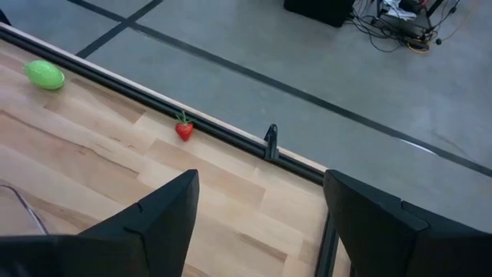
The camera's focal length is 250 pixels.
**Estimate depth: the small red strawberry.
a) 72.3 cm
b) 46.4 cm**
b)

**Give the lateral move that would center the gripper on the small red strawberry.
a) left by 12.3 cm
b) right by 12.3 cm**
a)

